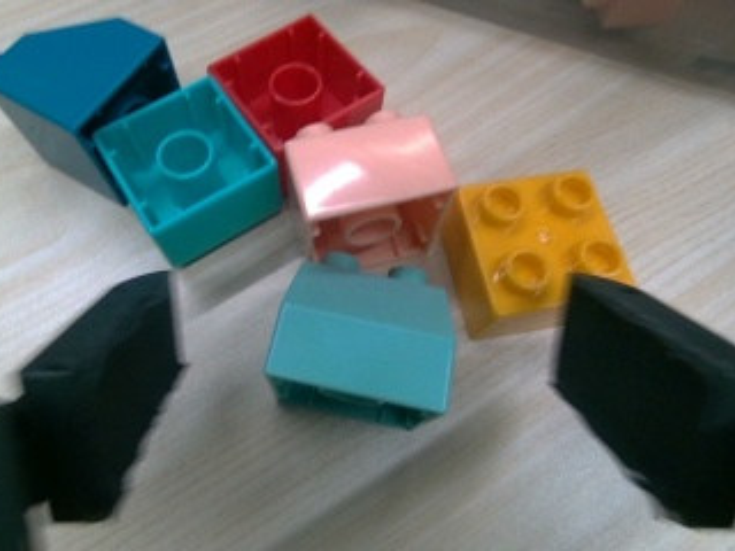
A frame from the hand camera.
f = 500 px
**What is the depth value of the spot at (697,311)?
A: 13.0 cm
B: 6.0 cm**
A

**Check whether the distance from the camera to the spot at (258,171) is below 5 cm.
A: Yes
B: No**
B

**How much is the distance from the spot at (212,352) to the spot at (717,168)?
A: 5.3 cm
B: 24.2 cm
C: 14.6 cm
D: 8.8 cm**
C

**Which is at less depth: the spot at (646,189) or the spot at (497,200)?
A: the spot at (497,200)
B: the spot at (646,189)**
A

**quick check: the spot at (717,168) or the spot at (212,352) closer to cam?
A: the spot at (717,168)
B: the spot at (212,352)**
B

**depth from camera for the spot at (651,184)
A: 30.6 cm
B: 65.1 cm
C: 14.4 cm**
C

